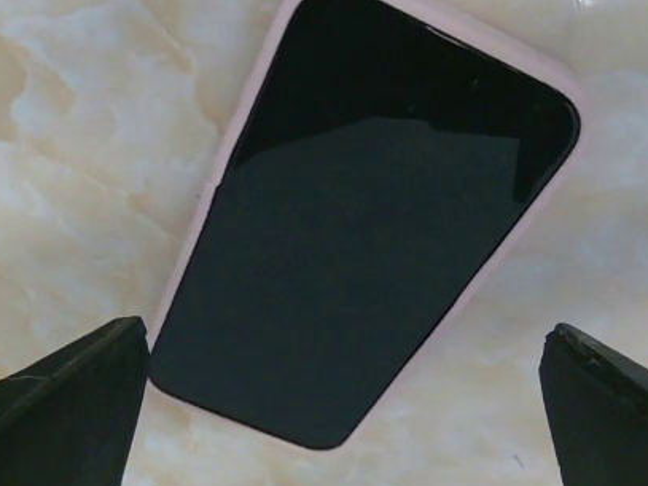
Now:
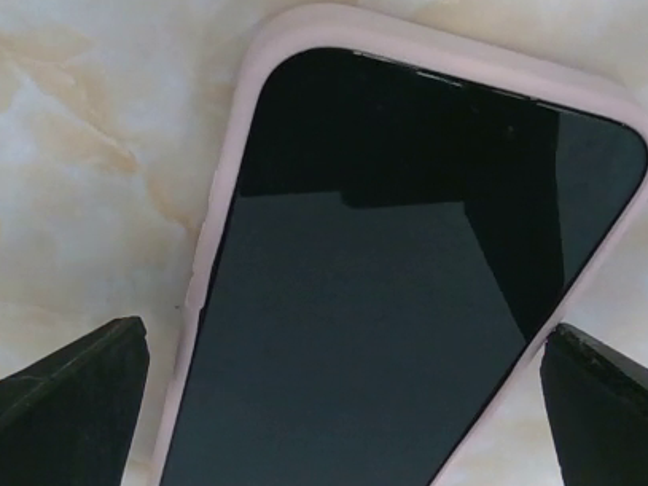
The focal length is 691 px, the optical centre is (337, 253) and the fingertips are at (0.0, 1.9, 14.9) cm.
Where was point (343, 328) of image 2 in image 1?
[322, 238]
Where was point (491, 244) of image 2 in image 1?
[450, 180]
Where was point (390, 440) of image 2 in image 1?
[348, 350]
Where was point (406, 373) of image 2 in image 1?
[369, 288]
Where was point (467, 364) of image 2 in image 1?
[419, 288]
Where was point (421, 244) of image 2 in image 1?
[395, 171]
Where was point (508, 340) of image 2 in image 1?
[455, 273]
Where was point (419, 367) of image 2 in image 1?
[380, 284]
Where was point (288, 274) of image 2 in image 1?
[287, 181]
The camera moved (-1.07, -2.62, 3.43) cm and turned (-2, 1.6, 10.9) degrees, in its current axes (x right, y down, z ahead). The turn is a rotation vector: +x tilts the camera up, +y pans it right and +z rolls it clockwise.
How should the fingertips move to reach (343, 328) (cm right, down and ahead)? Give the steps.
Match in image 1: (322, 238)
Lens distortion: small
With the camera's turn undone = (322, 238) rotated by (2, -1.6, -10.9) degrees = (298, 219)
Disparity in y = 219 − 328 = -109 px
Pixels from centre = 219 − 253 = -34 px
Depth = (focal length × move down − pixels from centre × move ahead) ÷ disparity = (691 × (-2.62) − (-34) × 3.43) ÷ (-109) = (-1810.42 − (-116.62)) ÷ (-109) = -1693.8 ÷ (-109) = 15.5 cm
Right of the camera = (x − centre x) × depth ÷ focal length = (343 − 337) × 15.5 ÷ 691 = 0.1 cm
Down from the camera = (y − centre y) × depth ÷ focal length = (328 − 253) × 15.5 ÷ 691 = 1.7 cm
Offset = (right, down, depth) − fingertips = (0.1, 1.7, 15.5) − (0.0, 1.9, 14.9) = (0.1, -0.2, 0.6) cm
Would the fingertips close on that exact spot? maybe
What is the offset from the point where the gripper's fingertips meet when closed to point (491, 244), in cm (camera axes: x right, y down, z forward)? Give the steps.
Match in image 1: (450, 180)
Lens distortion: small
With the camera's turn undone = (450, 180) rotated by (2, -1.6, -10.9) degrees = (413, 138)
Disparity in y = 138 − 244 = -106 px
Pixels from centre = 138 − 253 = -115 px
Depth = (focal length × move down − pixels from centre × move ahead) ÷ disparity = (691 × (-2.62) − (-115) × 3.43) ÷ (-106) = (-1810.42 − (-394.45)) ÷ (-106) = -1415.97 ÷ (-106) = 13.4 cm
Right of the camera = (x − centre x) × depth ÷ focal length = (491 − 337) × 13.4 ÷ 691 = 3.0 cm
Down from the camera = (y − centre y) × depth ÷ focal length = (244 − 253) × 13.4 ÷ 691 = -0.2 cm
Offset = (right, down, depth) − fingertips = (3.0, -0.2, 13.4) − (0.0, 1.9, 14.9) = (3.0, -2.1, -1.5) cm
Would the fingertips close on that exact spot? no
